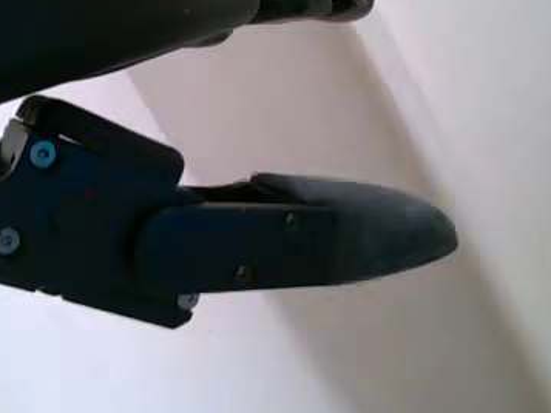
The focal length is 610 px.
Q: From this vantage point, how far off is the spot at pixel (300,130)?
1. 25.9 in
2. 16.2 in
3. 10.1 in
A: 2. 16.2 in
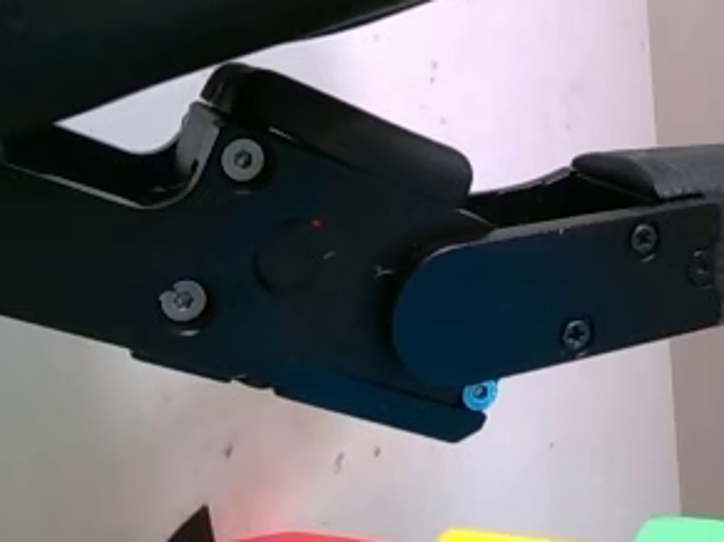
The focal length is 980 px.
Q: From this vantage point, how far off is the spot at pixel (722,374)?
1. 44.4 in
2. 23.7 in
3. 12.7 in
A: 2. 23.7 in
